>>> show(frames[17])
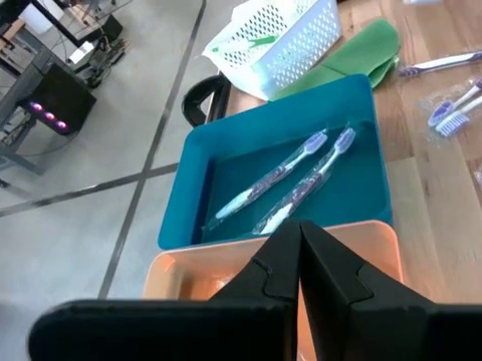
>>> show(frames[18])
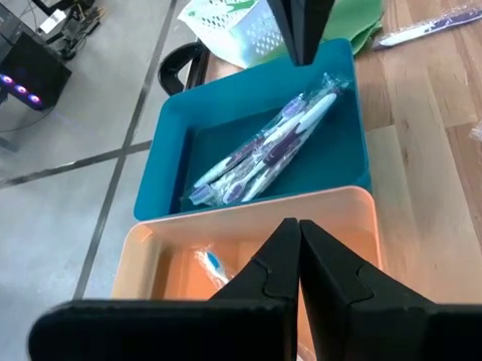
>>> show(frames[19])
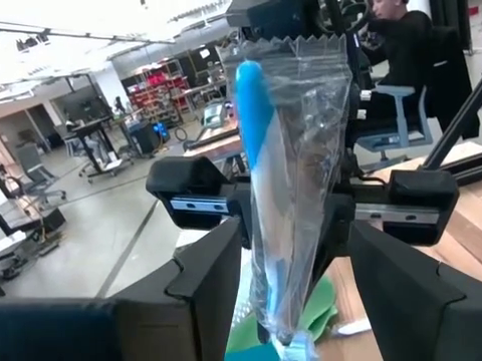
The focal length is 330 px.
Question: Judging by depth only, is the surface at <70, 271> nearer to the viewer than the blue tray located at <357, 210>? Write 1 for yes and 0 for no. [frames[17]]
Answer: 0

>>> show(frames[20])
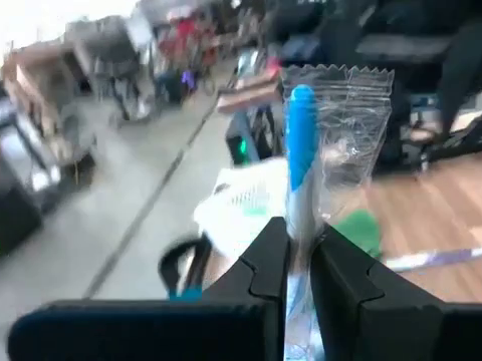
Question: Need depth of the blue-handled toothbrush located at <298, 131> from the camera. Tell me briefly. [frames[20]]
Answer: Around 0.08 m.

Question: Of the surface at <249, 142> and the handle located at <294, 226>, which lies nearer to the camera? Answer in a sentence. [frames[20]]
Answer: Pretty sure it's the handle located at <294, 226>.

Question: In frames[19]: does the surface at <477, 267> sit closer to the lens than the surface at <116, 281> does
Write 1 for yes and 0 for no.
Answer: 1

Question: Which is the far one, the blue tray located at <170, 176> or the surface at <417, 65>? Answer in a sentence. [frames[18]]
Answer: I'd go with the blue tray located at <170, 176>.

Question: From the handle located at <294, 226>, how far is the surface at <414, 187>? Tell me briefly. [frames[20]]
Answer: About 0.56 m apart.

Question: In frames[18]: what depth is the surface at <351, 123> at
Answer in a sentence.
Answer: I'd estimate 0.36 m.

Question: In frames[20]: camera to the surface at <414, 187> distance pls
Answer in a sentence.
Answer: The surface at <414, 187> sits about 0.56 m away.

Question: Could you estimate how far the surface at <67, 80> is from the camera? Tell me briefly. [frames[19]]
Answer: About 5.45 m from the camera.

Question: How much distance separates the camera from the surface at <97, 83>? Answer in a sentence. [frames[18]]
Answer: It's about 3.16 m away.

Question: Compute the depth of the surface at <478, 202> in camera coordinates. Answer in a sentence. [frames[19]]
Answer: Its depth is about 0.54 m.

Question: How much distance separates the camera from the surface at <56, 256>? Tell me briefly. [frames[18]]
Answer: 2.11 m.

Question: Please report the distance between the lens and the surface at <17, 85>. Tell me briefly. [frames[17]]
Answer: Roughly 3.31 m.

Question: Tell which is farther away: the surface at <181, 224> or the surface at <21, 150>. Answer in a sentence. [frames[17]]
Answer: That would be the surface at <21, 150>.

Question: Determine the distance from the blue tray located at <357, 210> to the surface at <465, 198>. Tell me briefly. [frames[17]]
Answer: Somewhere around 0.10 m.

